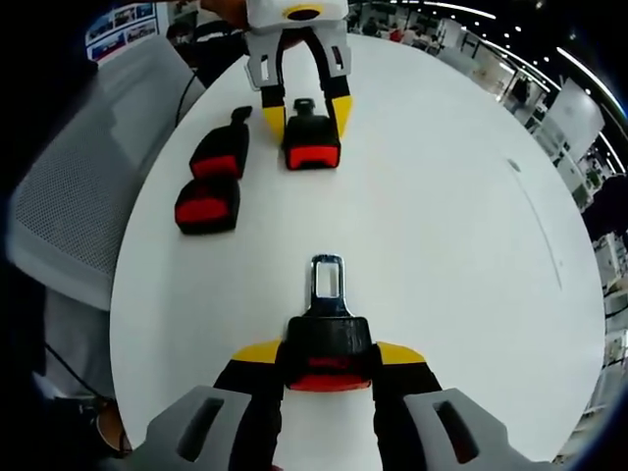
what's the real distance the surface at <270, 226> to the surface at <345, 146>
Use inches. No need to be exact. Around 5 in.
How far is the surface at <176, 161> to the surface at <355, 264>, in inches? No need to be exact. Around 10 in.
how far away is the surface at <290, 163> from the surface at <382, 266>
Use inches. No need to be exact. Around 5 in.
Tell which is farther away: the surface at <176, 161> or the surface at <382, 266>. The surface at <176, 161>.
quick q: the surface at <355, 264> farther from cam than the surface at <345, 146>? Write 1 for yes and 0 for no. 0
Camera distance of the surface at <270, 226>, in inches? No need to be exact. Around 7 in.
